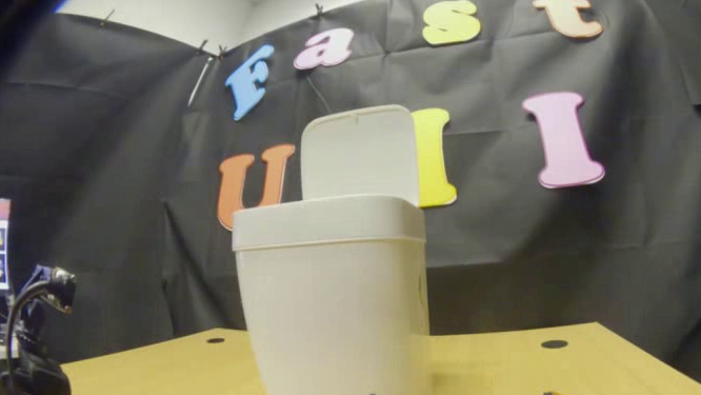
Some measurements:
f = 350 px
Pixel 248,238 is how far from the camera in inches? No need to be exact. Depth: 14 inches.
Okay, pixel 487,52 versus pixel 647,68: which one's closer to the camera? Pixel 647,68, I think.
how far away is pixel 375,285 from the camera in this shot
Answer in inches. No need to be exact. 12 inches, roughly.
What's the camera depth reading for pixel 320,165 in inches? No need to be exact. Approximately 22 inches.
